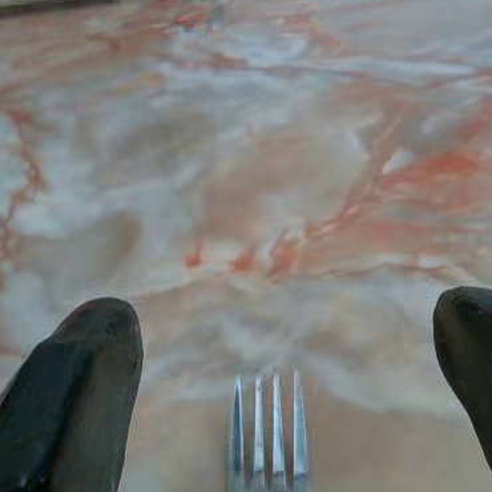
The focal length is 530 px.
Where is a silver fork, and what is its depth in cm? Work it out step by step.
Location: (261, 484)
Endpoints: (228, 484), (309, 484)
Size in pixels = 309 - 228 = 81 px
True size ~ 2.3 cm
Distance = focal length * true size / size in pixels = 530 * 2.3 / 81 = 15.0 cm
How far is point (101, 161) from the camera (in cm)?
33.5
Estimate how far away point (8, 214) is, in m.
0.296
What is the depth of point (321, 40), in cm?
47.5
